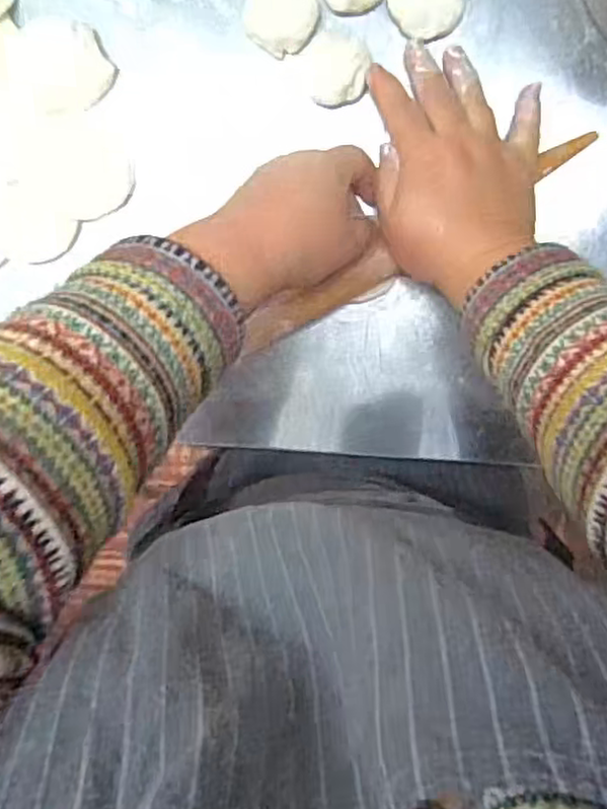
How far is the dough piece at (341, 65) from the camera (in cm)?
43.5
